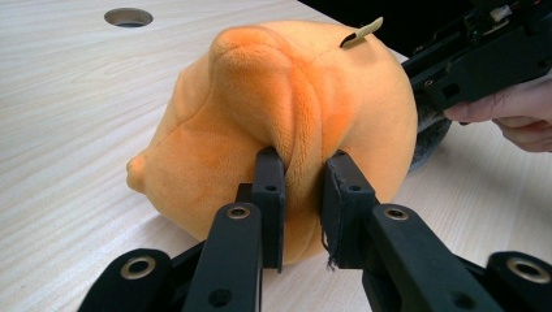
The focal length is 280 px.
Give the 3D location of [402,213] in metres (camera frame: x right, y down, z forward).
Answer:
(0.032, 0.014, 0.071)

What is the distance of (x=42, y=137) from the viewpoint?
187 millimetres

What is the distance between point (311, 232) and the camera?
0.10m

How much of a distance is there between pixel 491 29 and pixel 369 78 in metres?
0.12

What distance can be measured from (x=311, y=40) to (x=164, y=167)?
0.247ft

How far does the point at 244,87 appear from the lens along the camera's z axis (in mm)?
91

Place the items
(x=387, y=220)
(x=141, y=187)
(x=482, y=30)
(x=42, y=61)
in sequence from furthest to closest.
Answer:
1. (x=42, y=61)
2. (x=482, y=30)
3. (x=141, y=187)
4. (x=387, y=220)

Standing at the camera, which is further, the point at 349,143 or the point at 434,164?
the point at 434,164

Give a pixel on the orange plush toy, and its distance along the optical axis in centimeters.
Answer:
(287, 117), 9.1 centimeters

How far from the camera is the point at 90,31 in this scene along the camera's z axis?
283mm

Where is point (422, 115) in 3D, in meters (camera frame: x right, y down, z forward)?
(0.098, -0.028, 0.188)

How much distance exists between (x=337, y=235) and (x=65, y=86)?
0.25m

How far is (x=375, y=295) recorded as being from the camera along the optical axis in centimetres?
6.7

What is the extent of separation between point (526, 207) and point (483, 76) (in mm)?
143

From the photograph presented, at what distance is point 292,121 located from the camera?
0.09m

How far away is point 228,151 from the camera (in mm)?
103

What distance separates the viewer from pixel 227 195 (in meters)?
0.11

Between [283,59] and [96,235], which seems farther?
[96,235]
